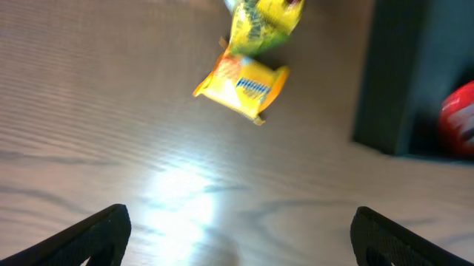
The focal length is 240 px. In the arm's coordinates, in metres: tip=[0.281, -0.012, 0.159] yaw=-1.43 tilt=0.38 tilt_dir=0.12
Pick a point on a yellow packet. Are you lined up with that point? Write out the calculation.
Yellow packet: pixel (242, 84)
Going straight down, the gripper lands at: (236, 151)
Gap right in the image ~ 0.005 m
Gap up in the image ~ 0.070 m
Image right, in the arm's axes = (cos(yaw), sin(yaw)) = (cos(-1.43), sin(-1.43)) = (0.140, -0.990)
Image up, in the arm's axes = (-sin(yaw), cos(yaw)) = (0.990, 0.140)
Move = gap right * image right + gap up * image up = 0.005 * (0.140, -0.990) + 0.070 * (0.990, 0.140) = (0.070, 0.005) m
Goal = tip + move = (0.281, -0.012) + (0.070, 0.005) = (0.351, -0.007) m
Distance to move = sqrt(0.070**2 + 0.005**2) = 0.070 m
Lined up (within 0.02 m)? 0.070 >= 0.02, so no
